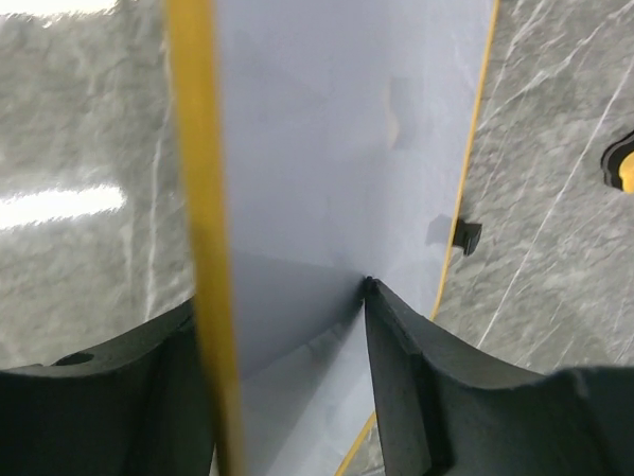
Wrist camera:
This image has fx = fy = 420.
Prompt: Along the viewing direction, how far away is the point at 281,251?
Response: 11.0cm.

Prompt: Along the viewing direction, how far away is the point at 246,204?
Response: 9.5cm.

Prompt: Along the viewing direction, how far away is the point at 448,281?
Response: 32.2cm.

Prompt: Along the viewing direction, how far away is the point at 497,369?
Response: 6.9cm.

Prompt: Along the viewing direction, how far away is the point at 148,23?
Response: 18.5cm.

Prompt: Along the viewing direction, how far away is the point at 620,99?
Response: 29.9cm.

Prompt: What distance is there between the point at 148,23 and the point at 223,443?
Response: 17.6cm.

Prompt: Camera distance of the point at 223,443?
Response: 11.1cm.

